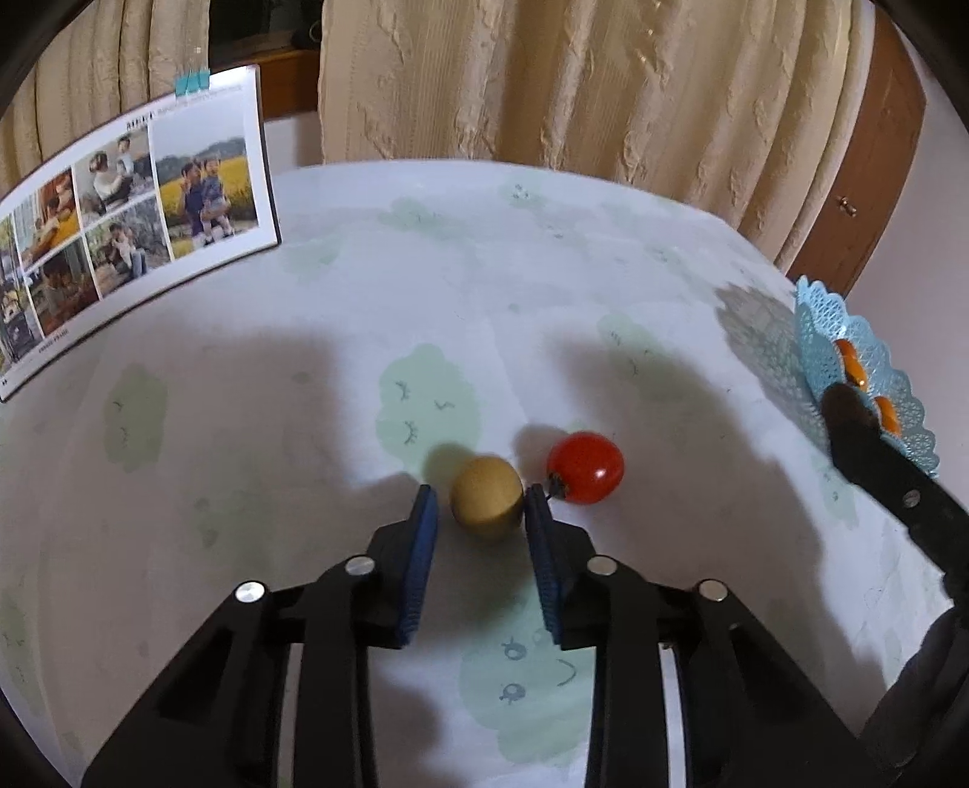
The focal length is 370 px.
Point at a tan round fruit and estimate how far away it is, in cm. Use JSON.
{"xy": [486, 491], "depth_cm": 11.4}
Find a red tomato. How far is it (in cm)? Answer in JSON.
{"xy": [587, 466], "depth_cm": 12.5}
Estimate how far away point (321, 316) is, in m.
0.18
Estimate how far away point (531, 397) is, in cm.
16.9
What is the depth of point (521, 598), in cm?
11.3
